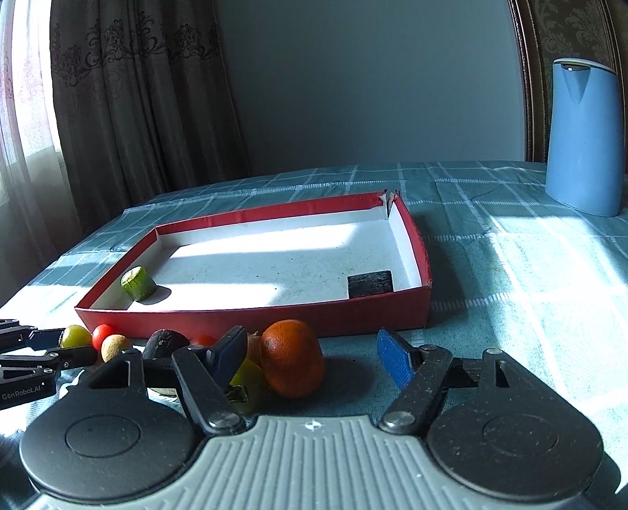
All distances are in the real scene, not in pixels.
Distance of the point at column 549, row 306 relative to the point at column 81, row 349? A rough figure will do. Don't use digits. thirty-seven centimetres
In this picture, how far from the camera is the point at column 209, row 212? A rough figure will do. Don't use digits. fifty centimetres
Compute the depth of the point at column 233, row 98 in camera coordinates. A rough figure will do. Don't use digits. one hundred twenty-five centimetres
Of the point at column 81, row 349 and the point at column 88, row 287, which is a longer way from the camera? the point at column 88, row 287
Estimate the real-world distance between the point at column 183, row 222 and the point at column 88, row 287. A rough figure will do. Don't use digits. seventeen centimetres
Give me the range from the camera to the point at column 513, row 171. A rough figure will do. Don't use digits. forty-eight centimetres
